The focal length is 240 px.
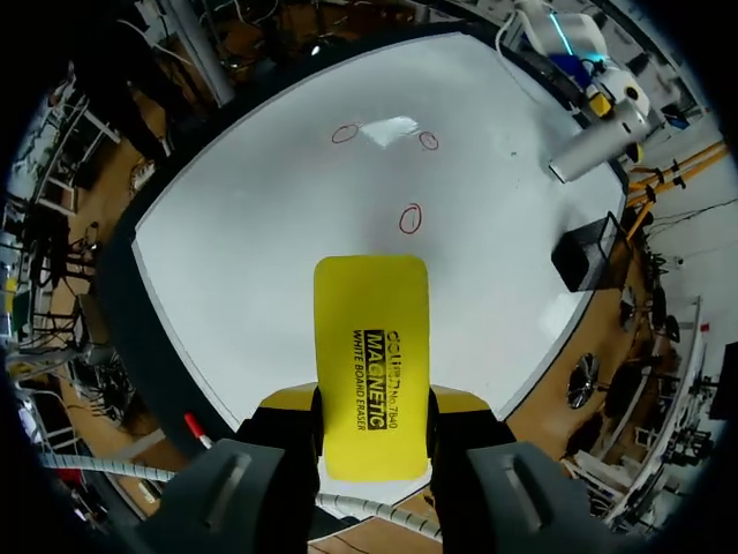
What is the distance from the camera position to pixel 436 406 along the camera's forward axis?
3.15 inches

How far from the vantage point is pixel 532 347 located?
270 millimetres

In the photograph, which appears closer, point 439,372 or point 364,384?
point 364,384

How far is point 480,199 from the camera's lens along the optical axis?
28.5 centimetres

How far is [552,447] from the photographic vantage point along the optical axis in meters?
1.01

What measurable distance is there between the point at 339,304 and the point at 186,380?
31.8cm

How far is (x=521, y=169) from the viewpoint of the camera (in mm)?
296

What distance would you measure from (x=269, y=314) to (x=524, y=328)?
0.32 metres

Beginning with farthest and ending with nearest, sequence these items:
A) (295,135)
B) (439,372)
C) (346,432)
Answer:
(295,135) > (439,372) > (346,432)

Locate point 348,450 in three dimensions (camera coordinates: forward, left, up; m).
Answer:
(0.084, 0.011, -0.070)

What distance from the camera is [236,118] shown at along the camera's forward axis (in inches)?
11.21

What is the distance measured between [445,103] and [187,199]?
42.6 cm

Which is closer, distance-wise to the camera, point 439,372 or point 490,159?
point 439,372

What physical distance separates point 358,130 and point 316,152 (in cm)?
6.6

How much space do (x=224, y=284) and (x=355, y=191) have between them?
7.79 inches

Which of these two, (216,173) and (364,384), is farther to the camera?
(216,173)

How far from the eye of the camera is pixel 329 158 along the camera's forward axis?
28.0cm

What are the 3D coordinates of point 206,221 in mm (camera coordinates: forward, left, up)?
(264, 227, 83)

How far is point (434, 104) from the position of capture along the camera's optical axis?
11.79 inches

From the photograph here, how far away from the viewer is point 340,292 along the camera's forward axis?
0.09m

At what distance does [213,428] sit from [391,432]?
314 millimetres

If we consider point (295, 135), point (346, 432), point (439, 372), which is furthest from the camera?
point (295, 135)

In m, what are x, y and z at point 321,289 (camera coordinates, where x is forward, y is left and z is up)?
(0.093, 0.021, -0.003)
